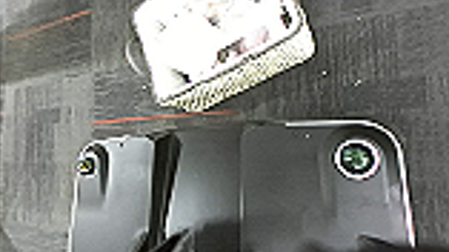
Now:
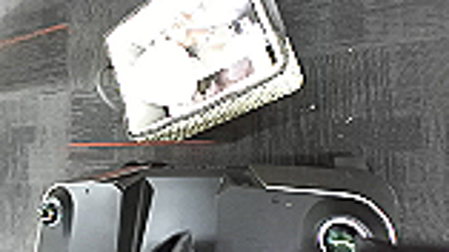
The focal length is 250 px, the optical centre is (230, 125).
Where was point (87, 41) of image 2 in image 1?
[110, 25]
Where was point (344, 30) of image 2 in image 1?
[353, 0]
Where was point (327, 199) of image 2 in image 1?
[343, 128]
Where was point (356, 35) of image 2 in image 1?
[364, 4]
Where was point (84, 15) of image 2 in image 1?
[107, 1]
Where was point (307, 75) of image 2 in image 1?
[318, 44]
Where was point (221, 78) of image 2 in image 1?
[240, 47]
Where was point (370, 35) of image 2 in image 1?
[377, 4]
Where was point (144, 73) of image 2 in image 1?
[171, 40]
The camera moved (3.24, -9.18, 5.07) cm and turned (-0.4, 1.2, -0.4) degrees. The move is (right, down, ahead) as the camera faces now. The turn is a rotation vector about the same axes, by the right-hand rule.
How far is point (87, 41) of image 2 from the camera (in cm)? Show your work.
Same point in image 1: (110, 25)
Lens distortion: small
With the camera's turn undone = (110, 25) rotated by (0.4, -1.2, 0.4) degrees = (104, 21)
Shift in y = 21 - 41 = -20 px
Pixels from centre = 21 - 125 = -104 px
Depth = (focal length × move down - pixels from centre × move ahead) / shift = (250 × (-9.18) - (-104) × 5.07) / (-20) = (-2295 - (-527.28)) / (-20) = -1767.72 / (-20) = 88.4 cm
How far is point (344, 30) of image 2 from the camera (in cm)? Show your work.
Same point in image 1: (353, 0)
Lens distortion: small
With the camera's turn undone = (353, 0) rotated by (0.4, -1.2, 0.4) degrees = (348, 0)
Shift in y = 0 - 30 = -30 px
Pixels from centre = 0 - 125 = -125 px
Depth = (focal length × move down - pixels from centre × move ahead) / shift = (250 × (-9.18) - (-125) × 5.07) / (-30) = (-2295 - (-633.75)) / (-30) = -1661.25 / (-30) = 55.4 cm
